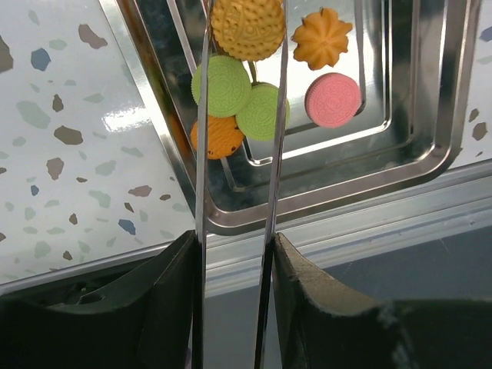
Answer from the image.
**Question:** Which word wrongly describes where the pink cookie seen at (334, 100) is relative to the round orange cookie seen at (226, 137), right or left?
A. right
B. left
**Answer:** B

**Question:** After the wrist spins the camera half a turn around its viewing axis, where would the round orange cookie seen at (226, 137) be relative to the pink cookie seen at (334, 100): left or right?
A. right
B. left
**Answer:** A

